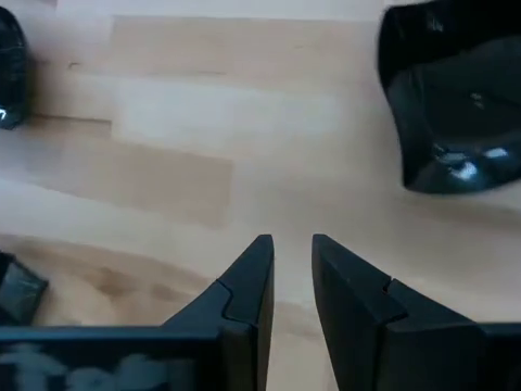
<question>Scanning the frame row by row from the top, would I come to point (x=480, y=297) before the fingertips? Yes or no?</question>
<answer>no</answer>
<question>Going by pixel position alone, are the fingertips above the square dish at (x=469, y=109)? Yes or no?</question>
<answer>no</answer>
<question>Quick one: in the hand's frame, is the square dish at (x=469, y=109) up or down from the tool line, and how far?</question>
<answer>up: 3.5 centimeters</answer>
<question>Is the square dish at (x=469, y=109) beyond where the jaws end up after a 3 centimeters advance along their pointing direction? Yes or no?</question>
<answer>yes</answer>
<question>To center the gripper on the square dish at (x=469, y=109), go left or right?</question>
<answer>right</answer>
